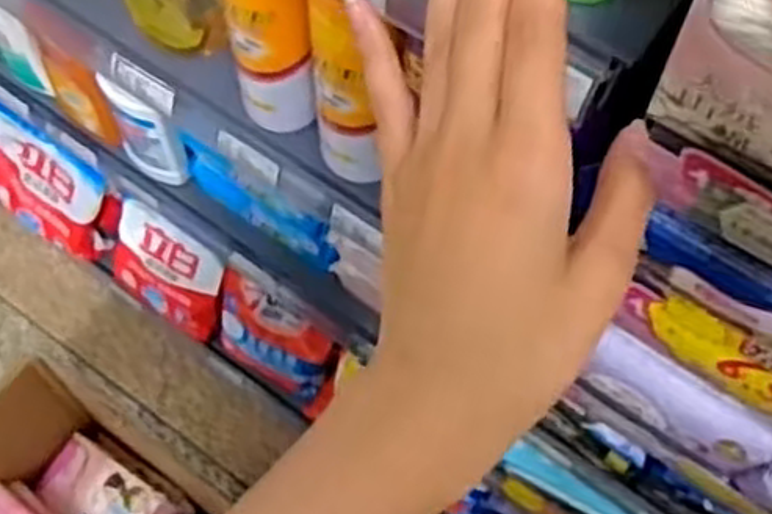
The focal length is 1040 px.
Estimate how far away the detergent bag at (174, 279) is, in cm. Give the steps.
Endpoints: (125, 197), (208, 343)
Real size ≈ 21.7 cm
Size in the image = sqrt((208 - 125)^2 + (343 - 197)^2) = 168 px
Depth = focal length * real size / size in the image = 1040 * 21.7 / 168 = 134.3 cm
